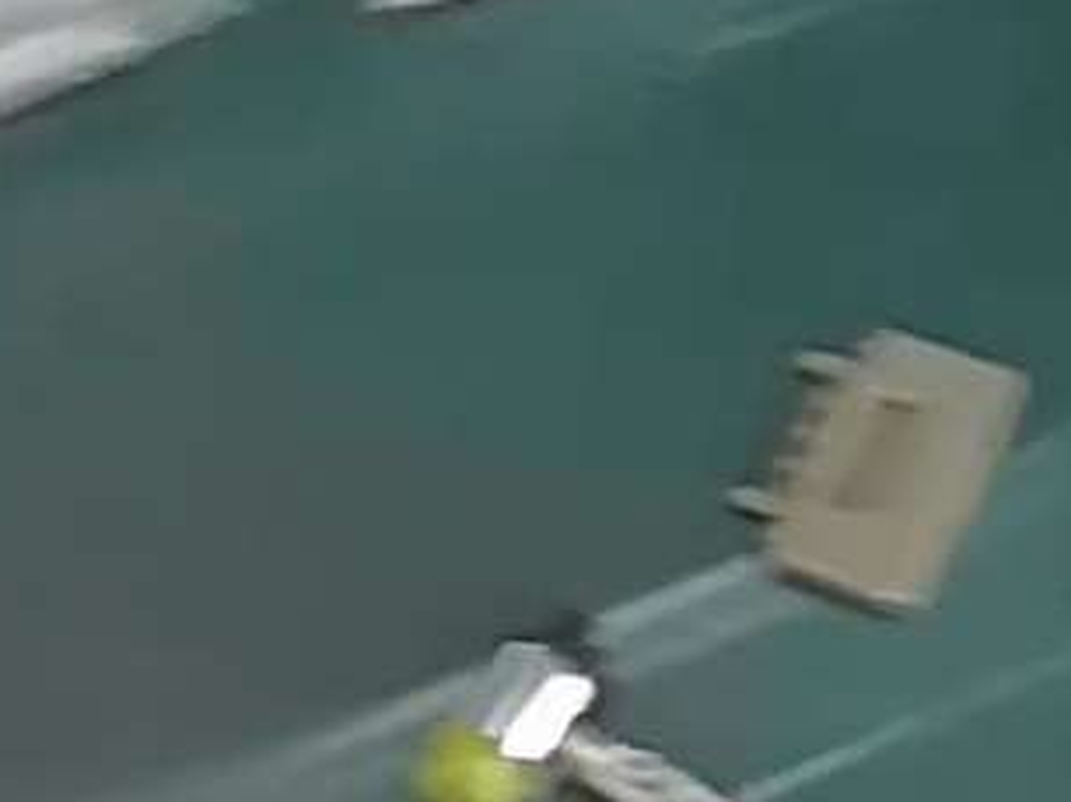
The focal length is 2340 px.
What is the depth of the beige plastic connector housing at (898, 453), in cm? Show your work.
Edge pixels: (935, 342), (812, 588)
Actual size ≈ 7.8 cm
Size in pixels = sqrt((935 - 812)^2 + (588 - 342)^2) = 275 px
Depth = focal length * actual size / size in pixels = 2340 * 7.8 / 275 = 66.4 cm
